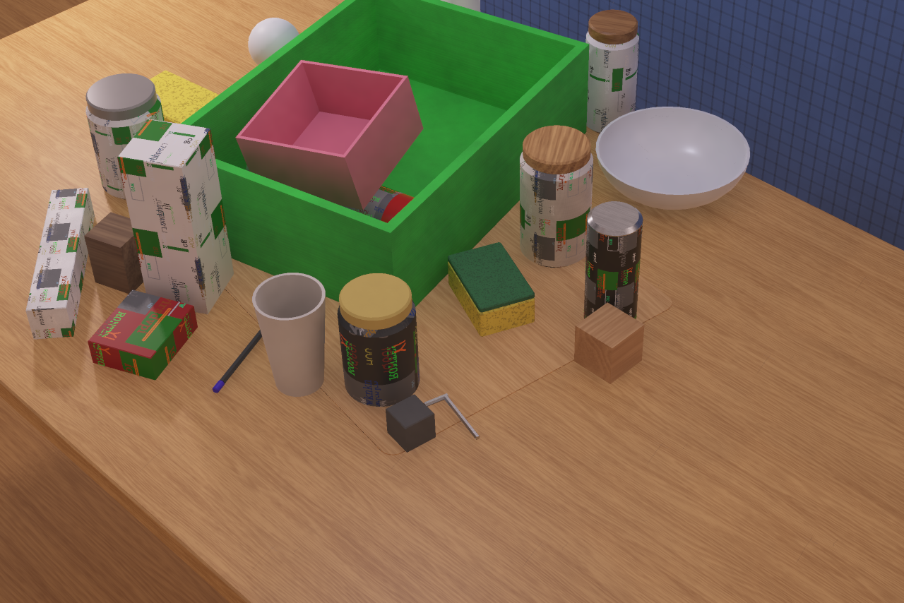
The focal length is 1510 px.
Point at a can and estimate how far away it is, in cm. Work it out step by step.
Location: (613, 258)
Opposite edges: (611, 304), (615, 201)
Span in pixels = sqrt((615 - 611)^2 + (304 - 201)^2) = 103 px
Physical span ≈ 10.2 cm
Depth = focal length * physical span / span in pixels = 1510 * 10.2 / 103 = 149.5 cm
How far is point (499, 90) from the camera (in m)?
1.811
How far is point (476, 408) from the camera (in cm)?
144.4
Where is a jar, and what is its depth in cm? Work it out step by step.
Location: (378, 339)
Opposite edges: (374, 273), (382, 406)
Span in pixels = sqrt((382 - 374)^2 + (406 - 273)^2) = 133 px
Physical span ≈ 12.8 cm
Depth = focal length * physical span / span in pixels = 1510 * 12.8 / 133 = 145.3 cm
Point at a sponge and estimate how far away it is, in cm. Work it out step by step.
Location: (491, 289)
Opposite edges: (462, 306), (520, 271)
Span in pixels = sqrt((520 - 462)^2 + (306 - 271)^2) = 68 px
Physical span ≈ 6.9 cm
Depth = focal length * physical span / span in pixels = 1510 * 6.9 / 68 = 153.2 cm
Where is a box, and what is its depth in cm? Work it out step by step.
Location: (143, 335)
Opposite edges: (115, 368), (170, 299)
Span in pixels = sqrt((170 - 115)^2 + (368 - 299)^2) = 88 px
Physical span ≈ 9.0 cm
Depth = focal length * physical span / span in pixels = 1510 * 9.0 / 88 = 154.4 cm
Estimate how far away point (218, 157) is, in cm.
167.2
